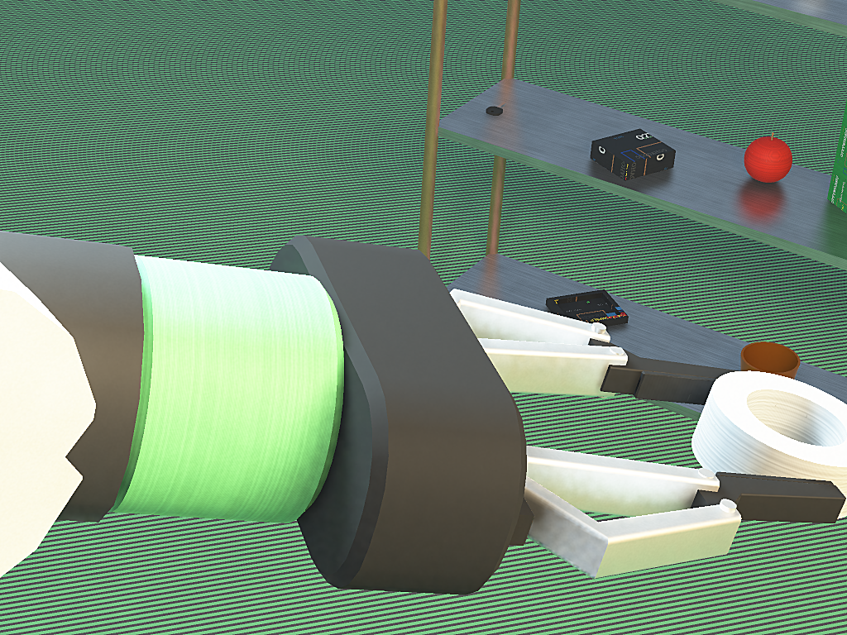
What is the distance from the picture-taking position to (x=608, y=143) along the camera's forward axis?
240.5cm

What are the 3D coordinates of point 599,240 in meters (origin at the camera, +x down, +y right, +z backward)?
(-0.123, 0.279, -2.871)

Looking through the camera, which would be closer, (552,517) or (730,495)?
(552,517)

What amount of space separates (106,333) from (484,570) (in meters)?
0.113

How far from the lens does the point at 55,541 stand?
2.159 meters

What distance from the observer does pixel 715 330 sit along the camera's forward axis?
2658 mm

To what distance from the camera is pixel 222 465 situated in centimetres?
45.5

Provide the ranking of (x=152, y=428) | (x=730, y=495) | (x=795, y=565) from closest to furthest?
(x=152, y=428) < (x=730, y=495) < (x=795, y=565)

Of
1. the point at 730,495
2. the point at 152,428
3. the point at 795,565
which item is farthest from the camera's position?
the point at 795,565

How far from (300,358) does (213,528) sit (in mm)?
1770

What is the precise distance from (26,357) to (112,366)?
0.027 metres

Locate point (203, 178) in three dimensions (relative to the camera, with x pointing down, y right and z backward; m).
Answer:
(-0.229, -0.363, -2.972)

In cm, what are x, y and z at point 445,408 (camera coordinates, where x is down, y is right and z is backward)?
(2.3, 0.5, -45.1)

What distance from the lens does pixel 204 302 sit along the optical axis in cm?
45.7

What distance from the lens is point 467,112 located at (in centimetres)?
252.5

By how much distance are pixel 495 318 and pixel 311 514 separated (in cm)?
11.4

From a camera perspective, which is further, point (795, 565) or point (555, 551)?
point (795, 565)

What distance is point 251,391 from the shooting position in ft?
1.484

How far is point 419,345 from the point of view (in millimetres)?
474

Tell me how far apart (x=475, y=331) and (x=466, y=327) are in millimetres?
76

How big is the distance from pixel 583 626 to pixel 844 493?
1.584 metres

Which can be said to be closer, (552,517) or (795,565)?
(552,517)

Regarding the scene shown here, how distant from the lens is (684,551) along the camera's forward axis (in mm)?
481
